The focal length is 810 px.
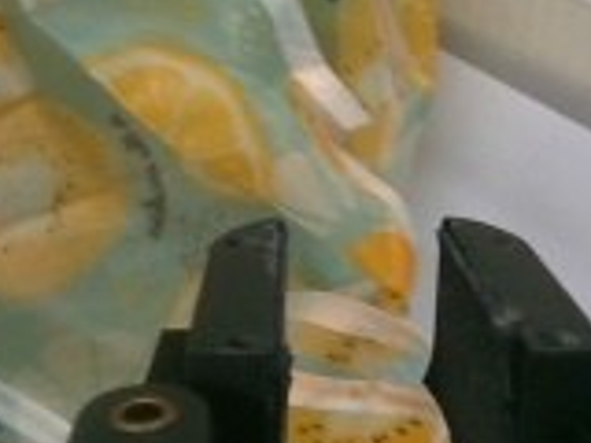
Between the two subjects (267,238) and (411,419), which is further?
(411,419)

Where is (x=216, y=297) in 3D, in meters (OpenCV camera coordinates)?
(-0.009, 0.008, 0.088)

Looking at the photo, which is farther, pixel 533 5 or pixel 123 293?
pixel 533 5

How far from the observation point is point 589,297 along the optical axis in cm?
22.0

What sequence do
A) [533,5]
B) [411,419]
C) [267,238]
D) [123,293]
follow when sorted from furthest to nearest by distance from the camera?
[533,5]
[123,293]
[411,419]
[267,238]

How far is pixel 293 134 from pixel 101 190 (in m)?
0.05

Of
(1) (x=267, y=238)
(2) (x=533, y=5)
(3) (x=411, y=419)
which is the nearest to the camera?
(1) (x=267, y=238)

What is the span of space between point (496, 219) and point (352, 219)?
8.9 cm

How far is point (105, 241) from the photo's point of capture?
180 millimetres

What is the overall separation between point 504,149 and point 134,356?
5.41 inches

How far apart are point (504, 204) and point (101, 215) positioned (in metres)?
0.12

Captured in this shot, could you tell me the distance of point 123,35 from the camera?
0.17 meters

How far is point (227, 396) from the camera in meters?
0.08

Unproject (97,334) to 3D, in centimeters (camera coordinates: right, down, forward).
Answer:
(-4.4, 2.6, 18.2)

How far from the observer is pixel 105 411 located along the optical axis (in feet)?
0.23

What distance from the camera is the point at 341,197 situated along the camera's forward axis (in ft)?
0.55

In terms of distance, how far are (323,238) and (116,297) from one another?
50 millimetres

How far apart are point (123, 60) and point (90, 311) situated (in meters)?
0.06

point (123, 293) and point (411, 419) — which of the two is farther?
point (123, 293)

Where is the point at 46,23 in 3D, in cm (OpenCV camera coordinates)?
(-5.1, -4.0, 16.8)

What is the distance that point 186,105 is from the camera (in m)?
0.16

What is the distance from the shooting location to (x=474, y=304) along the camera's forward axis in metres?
0.09

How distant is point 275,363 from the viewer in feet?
0.26
